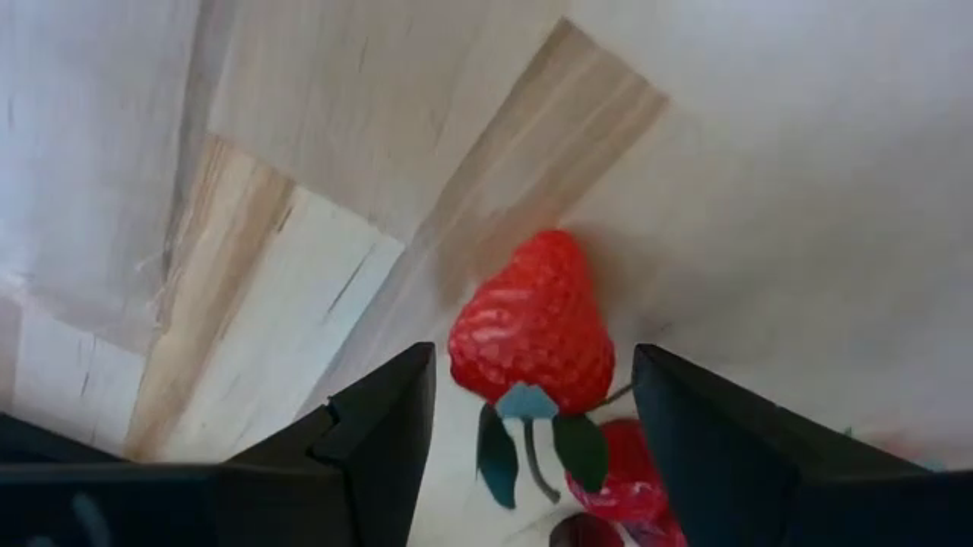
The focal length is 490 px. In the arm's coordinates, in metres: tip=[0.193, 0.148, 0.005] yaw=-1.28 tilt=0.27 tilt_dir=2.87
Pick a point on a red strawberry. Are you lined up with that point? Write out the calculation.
Red strawberry: pixel (531, 328)
Where the gripper would land: (536, 364)
Offset right in the picture ≈ -0.002 m
Offset up in the picture ≈ 0.018 m
Picture right, in the arm's axes = (cos(yaw), sin(yaw)) = (cos(-1.28), sin(-1.28)) = (0.287, -0.958)
Picture up, in the arm's axes = (-sin(yaw), cos(yaw)) = (0.958, 0.287)
Move = offset right × picture right + offset up × picture up = -0.002 × (0.287, -0.958) + 0.018 × (0.958, 0.287) = (0.017, 0.007) m
Target = tip + move = (0.193, 0.148) + (0.017, 0.007) = (0.210, 0.155) m
Length of the move = √(0.017² + 0.007²) = 0.018 m
Lined up (within 0.02 m)? 0.018 < 0.02, so yes
